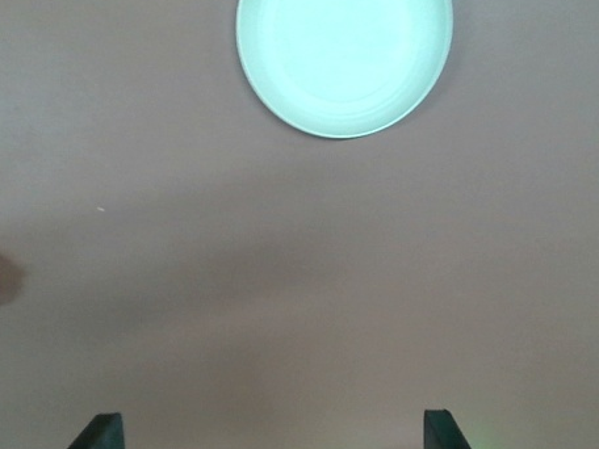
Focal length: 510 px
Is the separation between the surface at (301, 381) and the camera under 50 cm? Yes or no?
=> no
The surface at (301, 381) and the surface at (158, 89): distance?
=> 40.8 cm
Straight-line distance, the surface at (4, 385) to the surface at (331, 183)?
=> 53.1 cm
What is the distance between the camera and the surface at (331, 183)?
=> 60.2 cm
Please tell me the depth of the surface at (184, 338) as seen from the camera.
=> 66.6 cm
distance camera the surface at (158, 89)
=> 58.4 cm
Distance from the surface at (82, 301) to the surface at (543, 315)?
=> 59.1 cm
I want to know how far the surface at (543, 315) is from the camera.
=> 63.2 cm
